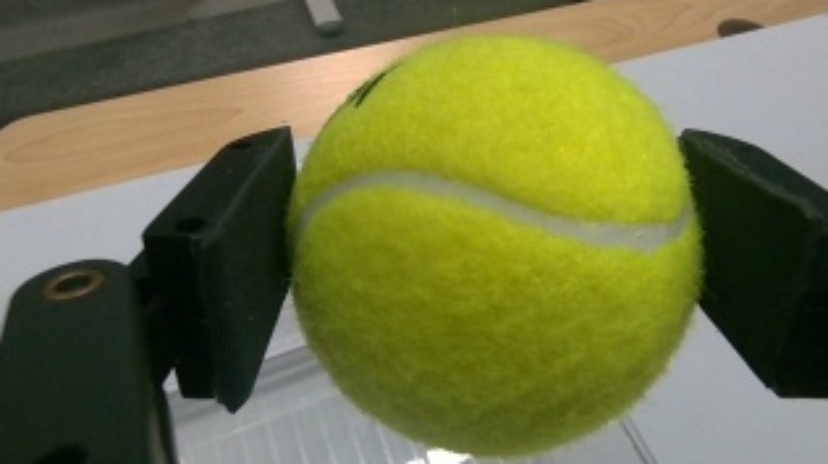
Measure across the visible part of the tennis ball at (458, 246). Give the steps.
Real size: about 6.5 cm
Endpoints: (289, 246), (698, 246)
Size in pixels = 698 - 289 = 409 px
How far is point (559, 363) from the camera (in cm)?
7.8
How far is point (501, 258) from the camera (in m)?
0.075
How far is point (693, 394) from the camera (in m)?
0.251
